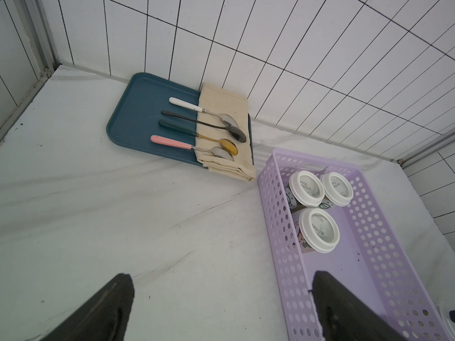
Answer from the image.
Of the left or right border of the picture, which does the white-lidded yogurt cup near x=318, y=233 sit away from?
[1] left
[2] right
1
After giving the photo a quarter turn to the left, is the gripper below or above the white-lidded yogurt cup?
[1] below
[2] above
1
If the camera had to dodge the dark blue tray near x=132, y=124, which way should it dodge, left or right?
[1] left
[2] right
2
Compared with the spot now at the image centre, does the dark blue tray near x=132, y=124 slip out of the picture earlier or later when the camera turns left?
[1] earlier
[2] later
2
